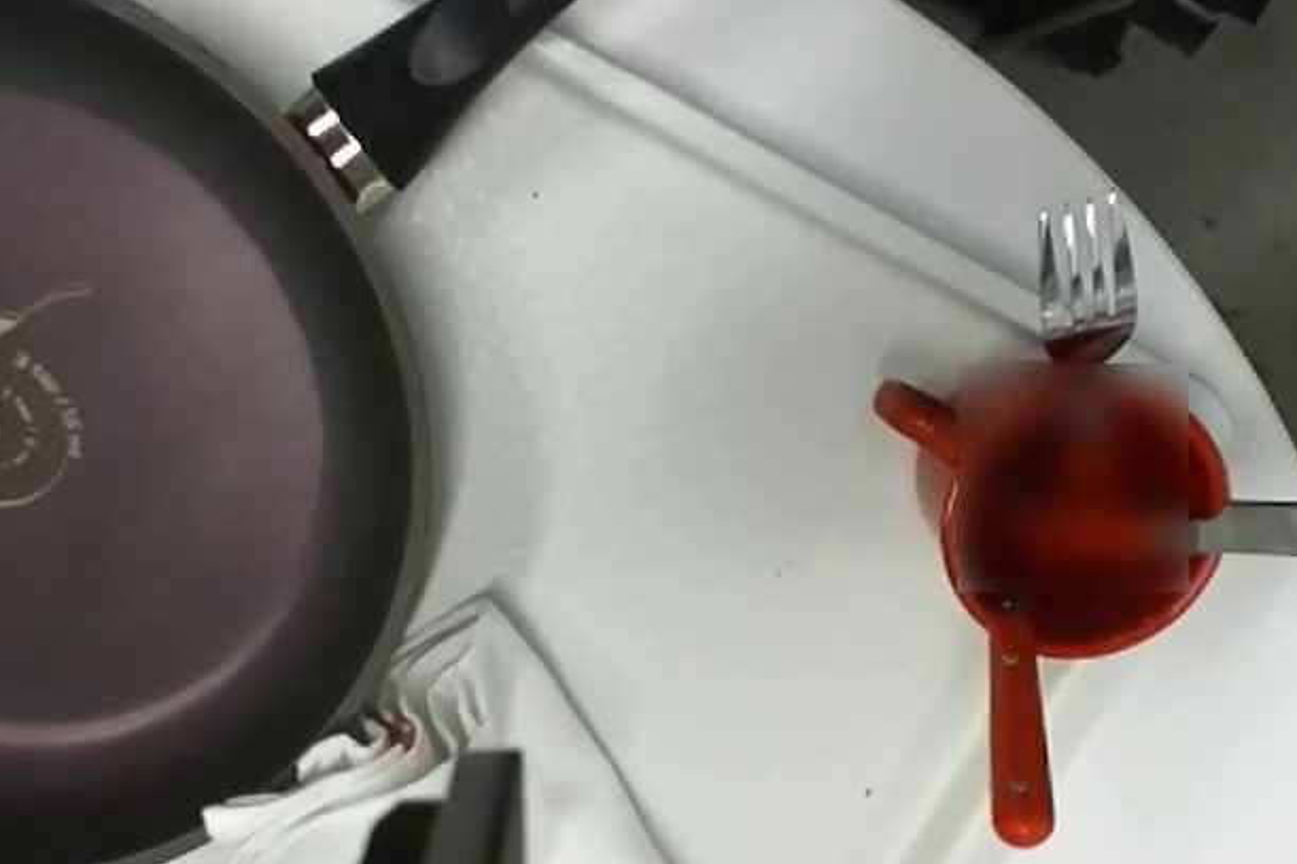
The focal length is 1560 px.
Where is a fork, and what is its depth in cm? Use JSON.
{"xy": [1083, 270], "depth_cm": 43.6}
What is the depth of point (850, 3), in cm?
51.8
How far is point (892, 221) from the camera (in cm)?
52.3
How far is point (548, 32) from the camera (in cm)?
51.3
